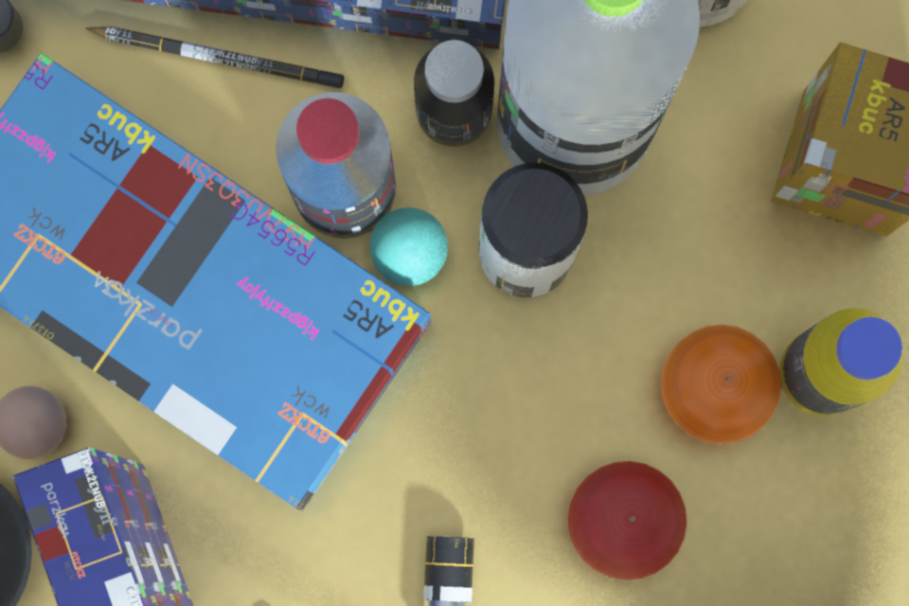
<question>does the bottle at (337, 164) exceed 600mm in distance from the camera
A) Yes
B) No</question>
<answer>A</answer>
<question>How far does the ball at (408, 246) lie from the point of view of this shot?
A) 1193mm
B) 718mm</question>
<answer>A</answer>
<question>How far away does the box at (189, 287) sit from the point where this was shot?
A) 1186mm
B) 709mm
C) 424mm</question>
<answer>A</answer>
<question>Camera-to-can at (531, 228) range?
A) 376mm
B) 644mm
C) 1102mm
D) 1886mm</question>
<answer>C</answer>
